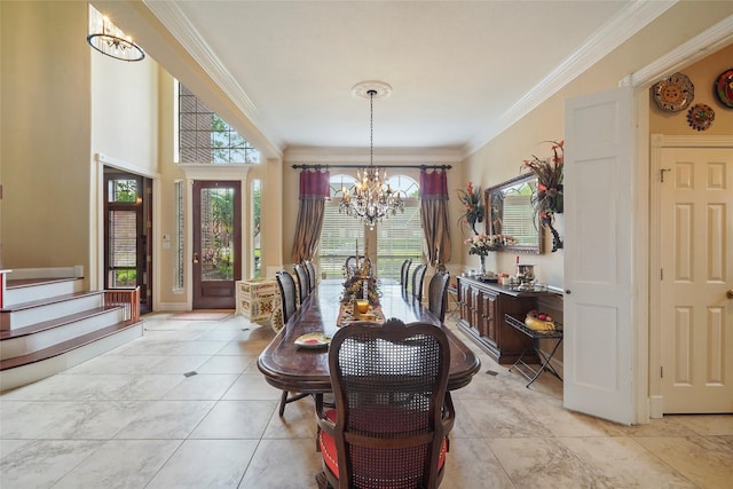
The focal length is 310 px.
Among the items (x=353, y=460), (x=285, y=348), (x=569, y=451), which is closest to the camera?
(x=353, y=460)

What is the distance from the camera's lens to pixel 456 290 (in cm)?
496

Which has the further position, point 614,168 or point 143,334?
point 143,334

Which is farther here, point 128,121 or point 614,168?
point 128,121

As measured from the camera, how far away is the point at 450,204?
235 inches

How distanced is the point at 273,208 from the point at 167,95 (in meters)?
3.09

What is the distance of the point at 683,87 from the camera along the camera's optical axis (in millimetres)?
2336

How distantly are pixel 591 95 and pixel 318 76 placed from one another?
245 cm

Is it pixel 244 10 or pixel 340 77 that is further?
pixel 340 77

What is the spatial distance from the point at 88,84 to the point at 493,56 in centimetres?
535

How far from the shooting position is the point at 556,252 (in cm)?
323

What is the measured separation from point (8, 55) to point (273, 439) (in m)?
6.29

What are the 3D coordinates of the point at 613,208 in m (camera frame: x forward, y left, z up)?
(2.28, -1.80, 0.26)

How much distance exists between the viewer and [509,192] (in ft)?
13.6

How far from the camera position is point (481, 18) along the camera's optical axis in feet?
7.80

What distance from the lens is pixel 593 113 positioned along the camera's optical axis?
2.35 m

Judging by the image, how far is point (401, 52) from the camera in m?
2.82

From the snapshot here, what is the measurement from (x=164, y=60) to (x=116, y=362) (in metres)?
3.15

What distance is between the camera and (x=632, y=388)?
223 cm

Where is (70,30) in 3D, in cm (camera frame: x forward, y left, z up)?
(442, 419, 303)

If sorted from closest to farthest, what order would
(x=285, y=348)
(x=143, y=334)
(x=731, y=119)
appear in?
(x=285, y=348)
(x=731, y=119)
(x=143, y=334)

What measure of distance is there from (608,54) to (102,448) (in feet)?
15.3

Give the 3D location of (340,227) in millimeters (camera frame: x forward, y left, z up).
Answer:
(6031, 498, 332)
